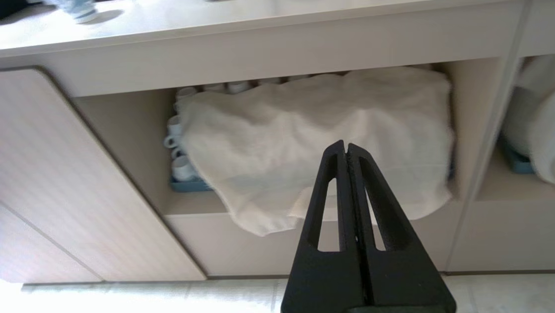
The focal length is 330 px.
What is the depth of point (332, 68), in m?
0.568
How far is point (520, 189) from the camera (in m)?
0.822
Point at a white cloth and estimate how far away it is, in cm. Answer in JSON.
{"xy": [259, 132], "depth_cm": 83.7}
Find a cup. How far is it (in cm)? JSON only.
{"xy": [184, 172], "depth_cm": 92.9}
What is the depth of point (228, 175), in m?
0.876
